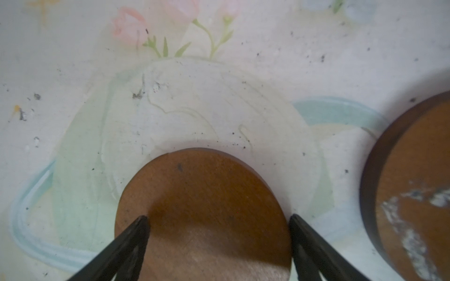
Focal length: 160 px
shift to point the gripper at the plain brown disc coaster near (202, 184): left: 0 inches; up: 1 inch
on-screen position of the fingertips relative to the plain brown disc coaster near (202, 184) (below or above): below
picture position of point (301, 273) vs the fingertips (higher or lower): lower
